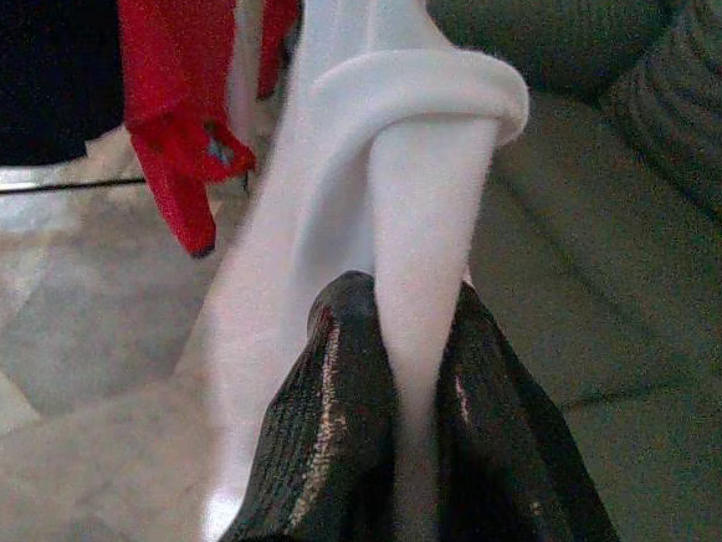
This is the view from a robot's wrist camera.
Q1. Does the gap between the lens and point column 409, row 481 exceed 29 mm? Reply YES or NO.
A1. YES

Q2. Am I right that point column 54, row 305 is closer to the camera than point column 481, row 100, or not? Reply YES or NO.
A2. NO

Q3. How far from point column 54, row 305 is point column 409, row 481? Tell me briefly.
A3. approx 938 mm

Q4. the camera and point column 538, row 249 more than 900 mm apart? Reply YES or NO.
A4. NO

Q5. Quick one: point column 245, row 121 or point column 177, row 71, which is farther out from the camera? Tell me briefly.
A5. Point column 245, row 121, by depth.

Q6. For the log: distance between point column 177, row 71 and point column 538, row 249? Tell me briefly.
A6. That's roughly 386 mm.

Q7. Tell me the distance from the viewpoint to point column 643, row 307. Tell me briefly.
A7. It's roughly 461 mm from the lens.

